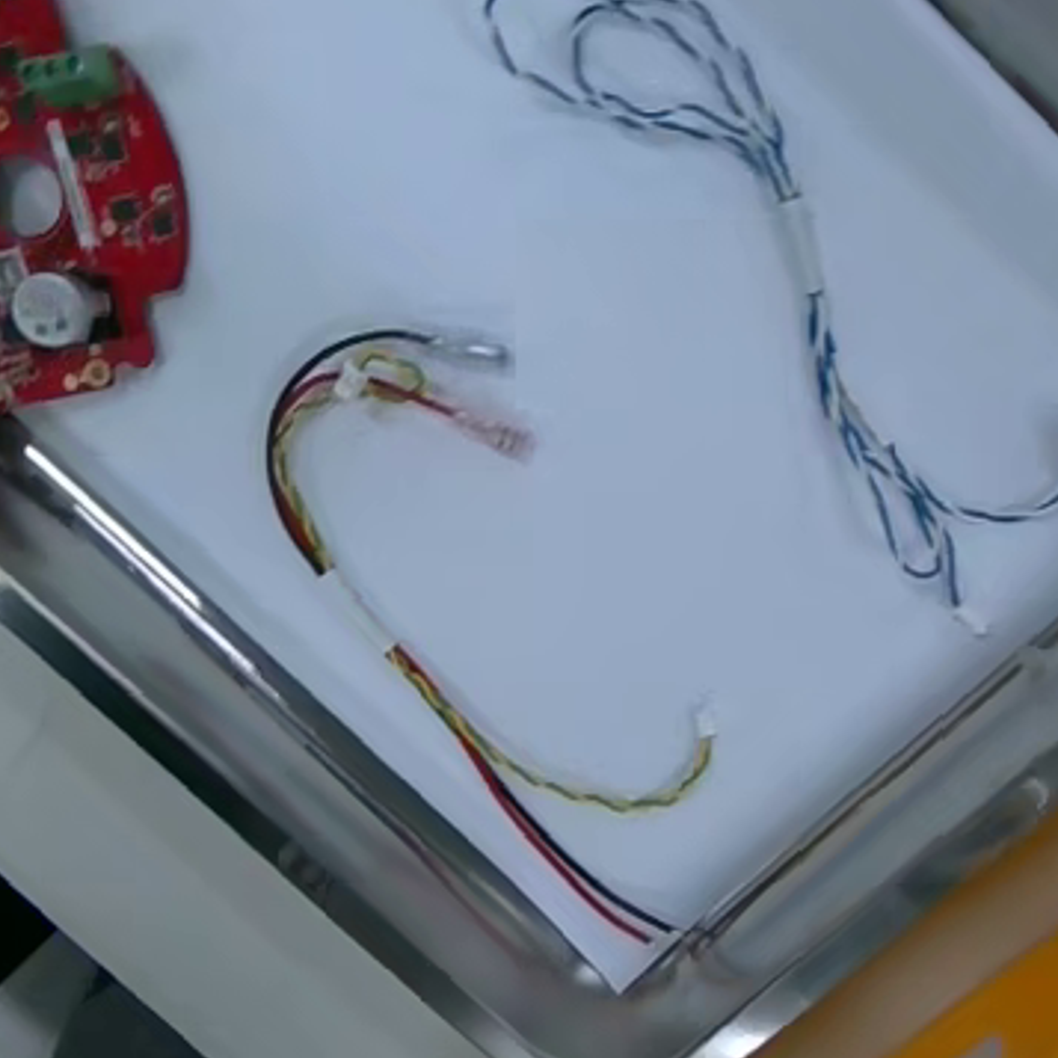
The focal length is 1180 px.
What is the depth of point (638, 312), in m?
0.26
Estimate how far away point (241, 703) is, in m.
0.29
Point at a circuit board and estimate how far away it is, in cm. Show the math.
Pixel: (63, 200)
Edges: (68, 28), (68, 395)
Span in pixels = 395 - 28 = 367 px
Real span ≈ 8.2 cm
Depth = focal length * real span / span in pixels = 1180 * 8.2 / 367 = 26.4 cm
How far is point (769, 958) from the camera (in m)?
0.27
